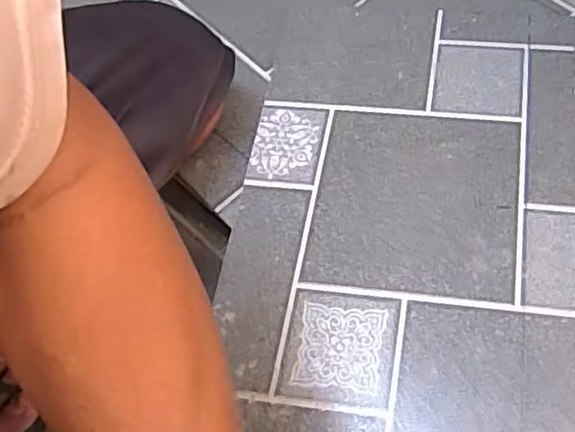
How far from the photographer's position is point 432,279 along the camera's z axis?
557 mm

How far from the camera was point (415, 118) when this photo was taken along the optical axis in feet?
2.092

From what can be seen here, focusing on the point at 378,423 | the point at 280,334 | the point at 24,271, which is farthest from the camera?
the point at 280,334

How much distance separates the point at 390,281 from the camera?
1.853ft

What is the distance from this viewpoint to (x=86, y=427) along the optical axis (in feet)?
0.893

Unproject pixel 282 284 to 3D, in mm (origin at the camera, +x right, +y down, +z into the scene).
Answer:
(-2, 61, 586)

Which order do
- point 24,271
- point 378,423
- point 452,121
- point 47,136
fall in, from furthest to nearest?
1. point 452,121
2. point 378,423
3. point 24,271
4. point 47,136

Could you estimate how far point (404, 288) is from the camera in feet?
1.834

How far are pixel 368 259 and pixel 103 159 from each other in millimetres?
352

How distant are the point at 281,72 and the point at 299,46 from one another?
0.130 ft

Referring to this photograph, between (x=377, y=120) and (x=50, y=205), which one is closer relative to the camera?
(x=50, y=205)

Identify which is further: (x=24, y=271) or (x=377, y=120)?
(x=377, y=120)

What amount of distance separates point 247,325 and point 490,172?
268 mm

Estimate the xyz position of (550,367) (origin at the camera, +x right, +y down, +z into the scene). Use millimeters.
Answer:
(217, 125, 503)

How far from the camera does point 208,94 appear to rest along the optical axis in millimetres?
579

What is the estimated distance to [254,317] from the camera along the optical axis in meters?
0.579

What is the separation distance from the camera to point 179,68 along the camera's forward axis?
22.04 inches

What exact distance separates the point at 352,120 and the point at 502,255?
210 mm

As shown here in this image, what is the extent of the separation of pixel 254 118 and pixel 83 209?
438 millimetres

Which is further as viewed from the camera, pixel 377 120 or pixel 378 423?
pixel 377 120

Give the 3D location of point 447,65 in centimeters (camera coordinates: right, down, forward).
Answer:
(17.4, -16.2, 66.0)

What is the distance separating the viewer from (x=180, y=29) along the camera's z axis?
0.568 m

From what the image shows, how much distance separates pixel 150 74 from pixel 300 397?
0.298 meters
